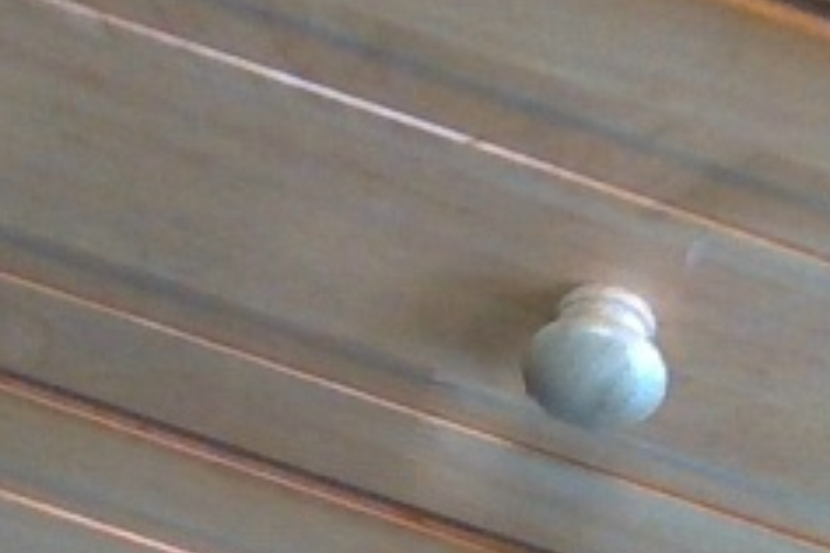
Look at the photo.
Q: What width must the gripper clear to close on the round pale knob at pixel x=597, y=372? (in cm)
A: Looks like 2.3 cm.
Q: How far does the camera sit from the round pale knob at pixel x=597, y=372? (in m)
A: Around 0.238 m.
